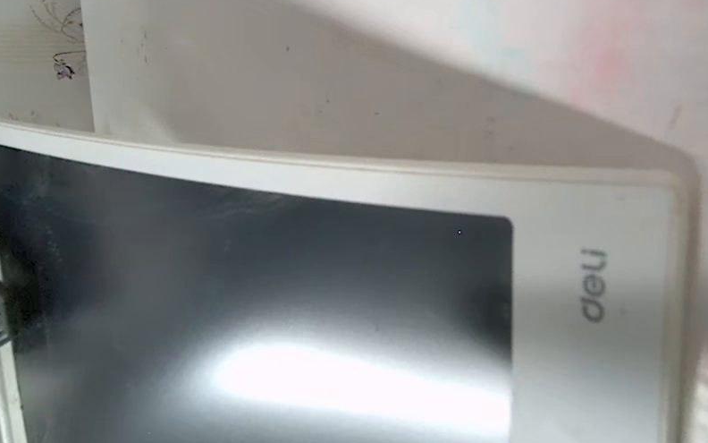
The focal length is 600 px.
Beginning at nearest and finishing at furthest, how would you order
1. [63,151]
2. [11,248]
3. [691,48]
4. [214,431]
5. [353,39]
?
[691,48] → [353,39] → [214,431] → [63,151] → [11,248]

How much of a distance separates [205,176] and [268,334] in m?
0.039

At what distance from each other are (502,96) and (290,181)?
0.049 m

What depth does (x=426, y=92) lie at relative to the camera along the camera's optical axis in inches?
4.87

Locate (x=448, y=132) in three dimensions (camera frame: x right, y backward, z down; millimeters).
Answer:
(20, -119, -17)

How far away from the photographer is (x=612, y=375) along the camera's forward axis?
92mm

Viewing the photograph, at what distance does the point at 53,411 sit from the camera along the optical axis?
25.7cm

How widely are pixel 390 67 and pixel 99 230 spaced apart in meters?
0.110

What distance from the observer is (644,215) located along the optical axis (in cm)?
8.2

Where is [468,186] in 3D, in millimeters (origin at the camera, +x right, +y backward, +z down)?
(21, -104, -6)

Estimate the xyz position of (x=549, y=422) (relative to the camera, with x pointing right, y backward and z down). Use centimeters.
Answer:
(3.4, -10.3, 3.2)

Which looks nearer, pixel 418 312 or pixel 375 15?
pixel 418 312

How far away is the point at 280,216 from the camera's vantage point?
0.136 meters

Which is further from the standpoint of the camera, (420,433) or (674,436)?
(420,433)

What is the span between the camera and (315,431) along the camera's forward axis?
0.146 m

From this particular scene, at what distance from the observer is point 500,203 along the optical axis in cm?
10.0

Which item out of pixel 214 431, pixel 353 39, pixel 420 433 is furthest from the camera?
pixel 214 431

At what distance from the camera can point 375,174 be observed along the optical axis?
4.60 inches

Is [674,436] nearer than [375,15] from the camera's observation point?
Yes

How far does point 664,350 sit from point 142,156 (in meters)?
0.138

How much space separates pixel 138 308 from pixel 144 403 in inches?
1.24

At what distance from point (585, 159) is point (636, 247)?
0.050 feet

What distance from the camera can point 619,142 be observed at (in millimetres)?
86
